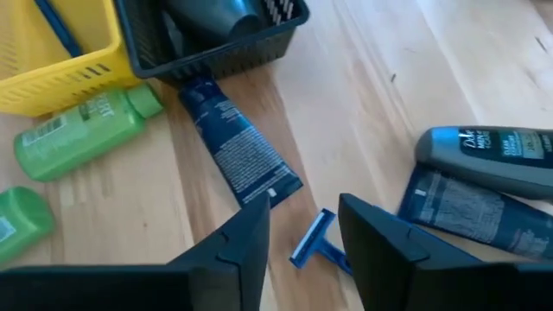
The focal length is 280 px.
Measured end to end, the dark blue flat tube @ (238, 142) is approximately 10.2 cm.
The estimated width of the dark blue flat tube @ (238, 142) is 3.5 cm.
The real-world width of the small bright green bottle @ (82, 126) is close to 3.5 cm.
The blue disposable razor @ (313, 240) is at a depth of 17.8 cm.
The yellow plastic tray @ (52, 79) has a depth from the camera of 17.3 cm.
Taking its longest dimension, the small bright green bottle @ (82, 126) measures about 9.7 cm.
